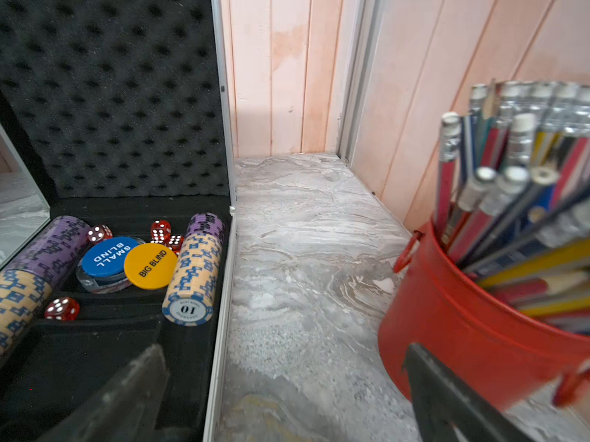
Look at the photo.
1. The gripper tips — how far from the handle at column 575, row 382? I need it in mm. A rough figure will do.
about 155 mm
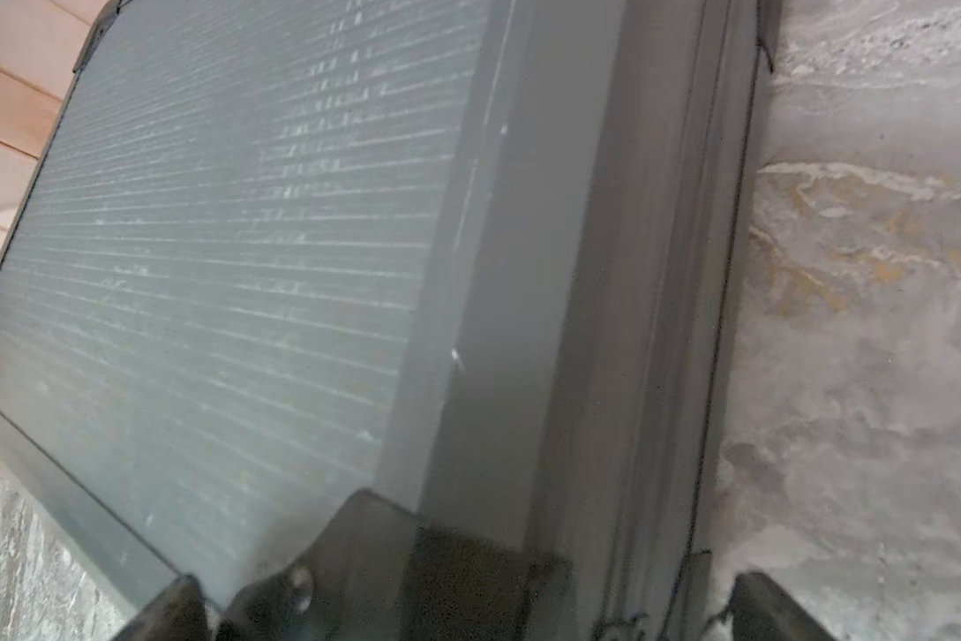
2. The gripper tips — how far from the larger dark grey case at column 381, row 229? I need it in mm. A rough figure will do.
about 61 mm
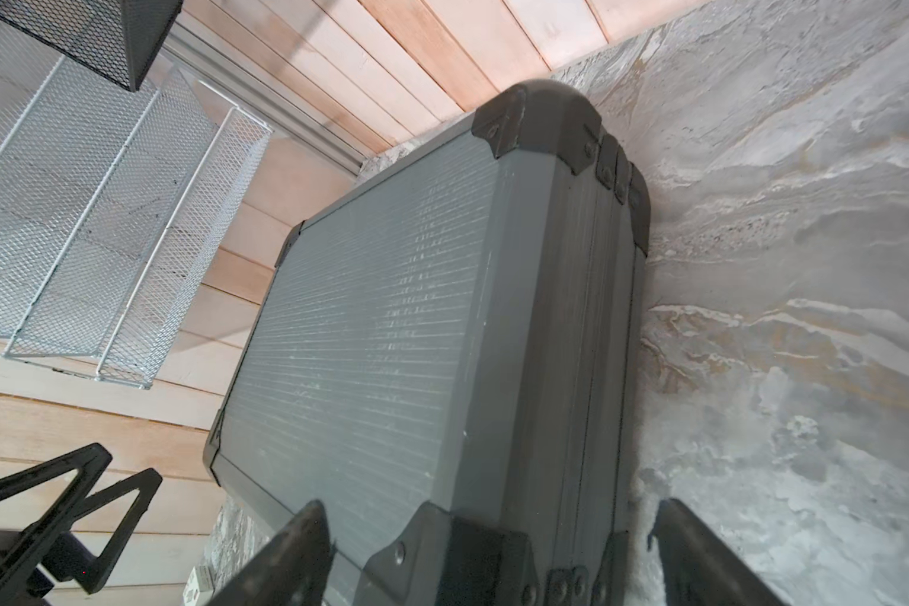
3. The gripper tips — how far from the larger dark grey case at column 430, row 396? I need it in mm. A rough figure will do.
about 57 mm
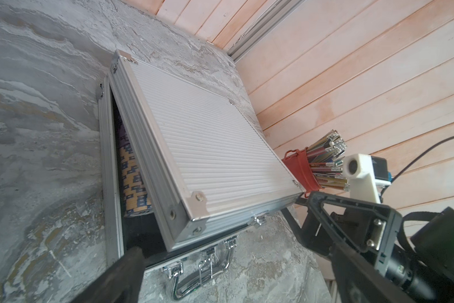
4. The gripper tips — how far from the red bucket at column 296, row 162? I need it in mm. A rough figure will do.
about 356 mm
